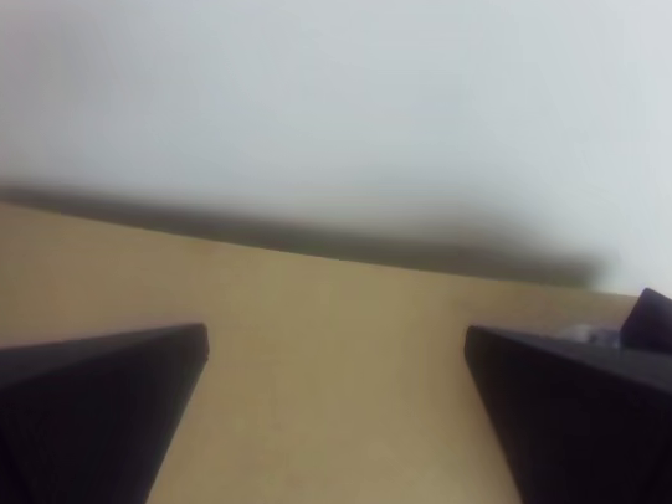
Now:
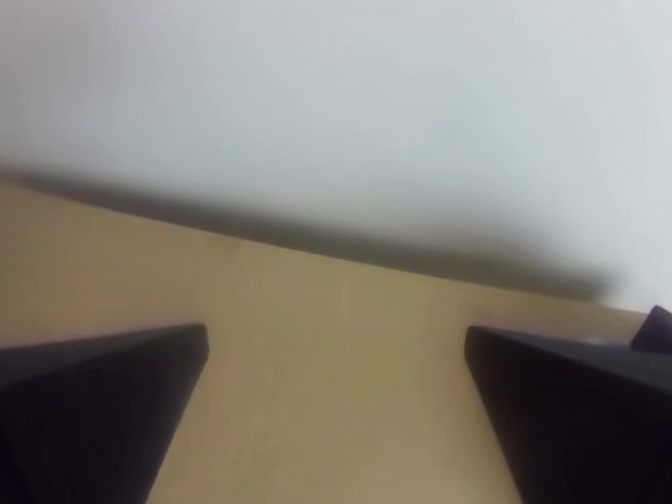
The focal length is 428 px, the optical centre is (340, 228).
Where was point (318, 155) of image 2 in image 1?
[298, 155]
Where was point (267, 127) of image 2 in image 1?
[246, 129]
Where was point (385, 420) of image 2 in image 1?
[374, 418]
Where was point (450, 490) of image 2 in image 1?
[443, 487]
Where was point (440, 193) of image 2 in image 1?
[423, 186]
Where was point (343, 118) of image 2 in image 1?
[321, 116]
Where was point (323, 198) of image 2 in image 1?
[306, 197]
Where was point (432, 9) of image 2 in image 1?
[404, 1]
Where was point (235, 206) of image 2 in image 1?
[219, 210]
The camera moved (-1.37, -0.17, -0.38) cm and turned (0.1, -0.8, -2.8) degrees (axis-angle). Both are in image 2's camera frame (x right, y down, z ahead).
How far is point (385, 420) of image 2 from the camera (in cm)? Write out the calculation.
In image 1: (374, 418)
Lens distortion: too large to triangulate
Depth: about 35.2 cm
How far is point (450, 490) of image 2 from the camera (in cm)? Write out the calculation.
In image 1: (443, 487)
Lens distortion: too large to triangulate
Depth: about 30.0 cm
